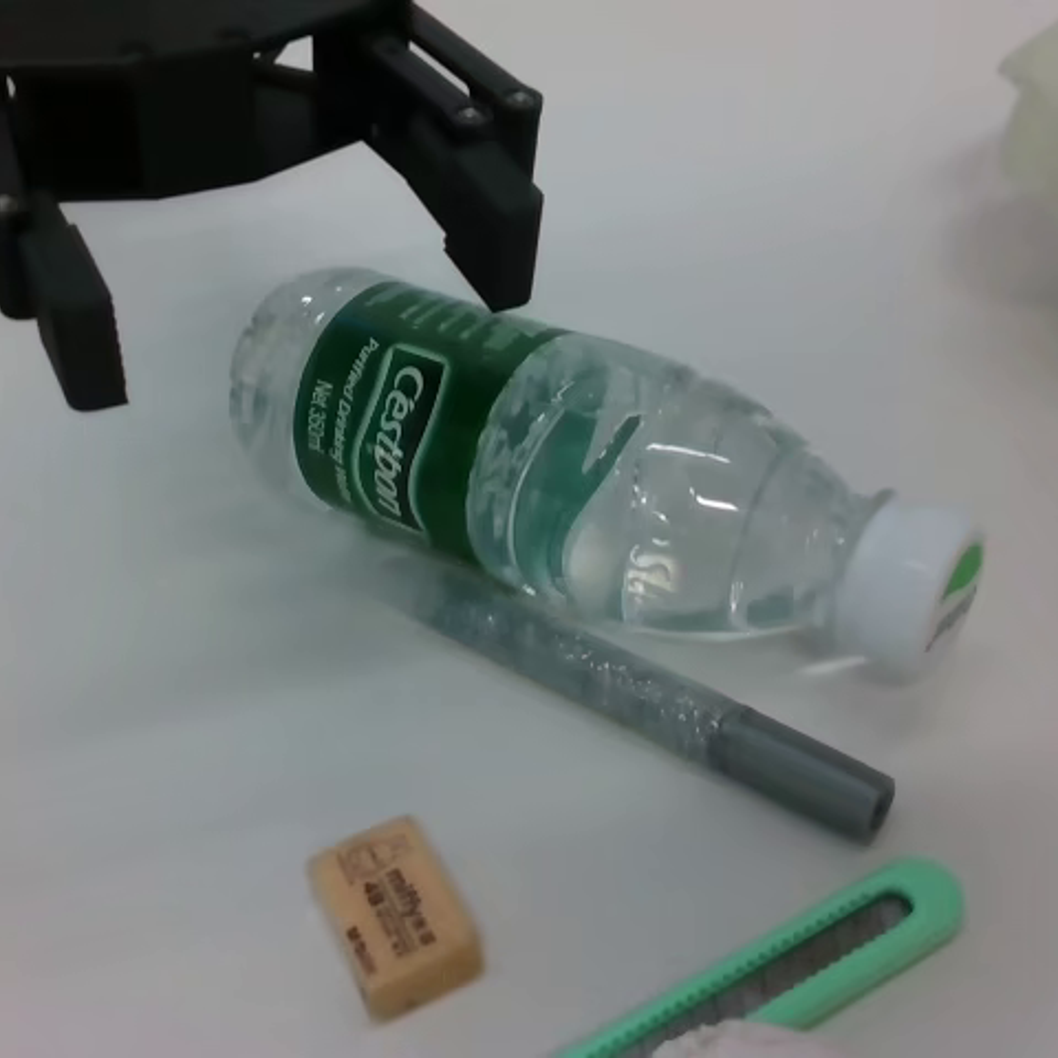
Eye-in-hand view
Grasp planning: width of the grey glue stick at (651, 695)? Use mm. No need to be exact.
approx. 14 millimeters
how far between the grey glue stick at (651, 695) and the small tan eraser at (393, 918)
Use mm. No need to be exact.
approx. 70 millimeters
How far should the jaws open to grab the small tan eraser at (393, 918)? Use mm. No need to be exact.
approx. 22 millimeters
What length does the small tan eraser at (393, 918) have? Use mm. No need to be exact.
approx. 33 millimeters
